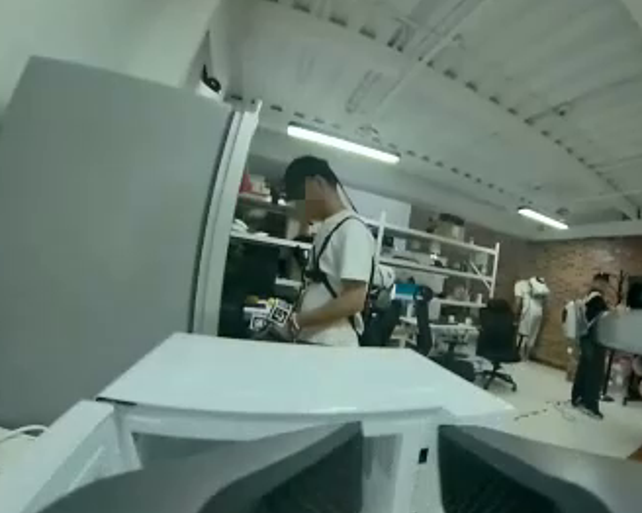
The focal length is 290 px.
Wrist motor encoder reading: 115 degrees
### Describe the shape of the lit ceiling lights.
Long and straight, like bars

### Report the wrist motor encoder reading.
The wrist motor encoder reads 115 degrees.

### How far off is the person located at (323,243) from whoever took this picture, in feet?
About 4.0 ft

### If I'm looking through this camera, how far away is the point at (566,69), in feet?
About 4.9 ft

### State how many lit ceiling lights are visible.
There are two lit ceiling lights.

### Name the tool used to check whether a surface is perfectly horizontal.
A spirit level

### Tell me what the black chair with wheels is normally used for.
Sitting at a desk

